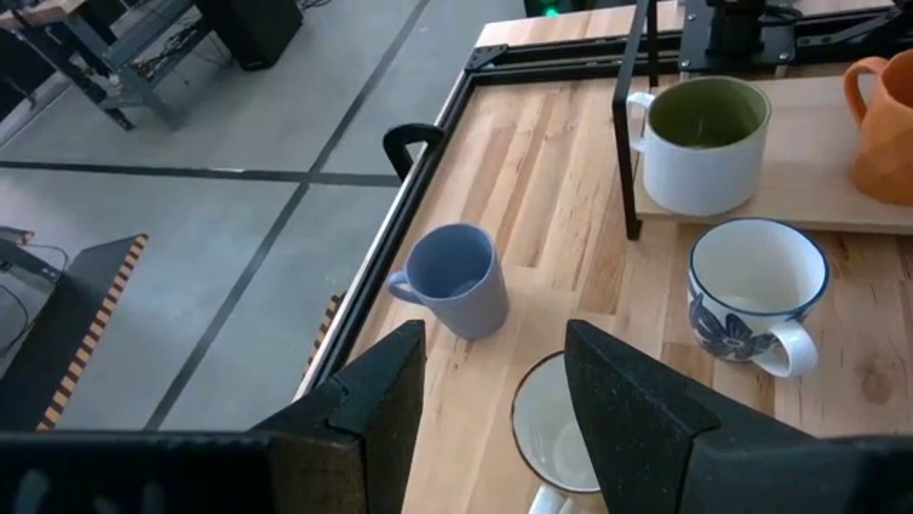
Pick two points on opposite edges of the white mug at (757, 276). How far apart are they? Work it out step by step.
Actual span ≈ 11.1 cm
Opposite edges: (746, 360), (765, 220)
Span in pixels = √((765 − 746)² + (360 − 220)²) = 141 px
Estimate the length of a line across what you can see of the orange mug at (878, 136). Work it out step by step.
Actual span ≈ 11.3 cm
Opposite edges: (878, 57), (878, 199)
Span in pixels = 199 − 57 = 142 px
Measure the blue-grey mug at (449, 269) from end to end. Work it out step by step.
Actual span ≈ 11.1 cm
Opposite edges: (414, 248), (508, 306)
Span in pixels = √((508 − 414)² + (306 − 248)²) = 110 px
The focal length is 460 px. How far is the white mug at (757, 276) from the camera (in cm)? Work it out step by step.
Depth = focal length × actual span / span in pixels = 460 × 11.1 / 141 = 36.2 cm
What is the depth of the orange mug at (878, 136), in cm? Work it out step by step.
Depth = focal length × actual span / span in pixels = 460 × 11.3 / 142 = 36.6 cm
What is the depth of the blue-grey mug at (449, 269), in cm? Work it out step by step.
Depth = focal length × actual span / span in pixels = 460 × 11.1 / 110 = 46.4 cm
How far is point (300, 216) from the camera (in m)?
2.135
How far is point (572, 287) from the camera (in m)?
0.488
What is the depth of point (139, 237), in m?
2.433
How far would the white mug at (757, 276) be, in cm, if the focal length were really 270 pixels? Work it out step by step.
Depth = focal length × actual span / span in pixels = 270 × 11.1 / 141 = 21.3 cm
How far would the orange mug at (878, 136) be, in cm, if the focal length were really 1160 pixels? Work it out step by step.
Depth = focal length × actual span / span in pixels = 1160 × 11.3 / 142 = 92.3 cm
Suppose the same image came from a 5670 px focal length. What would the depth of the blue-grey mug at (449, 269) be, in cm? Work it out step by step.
Depth = focal length × actual span / span in pixels = 5670 × 11.1 / 110 = 572.2 cm
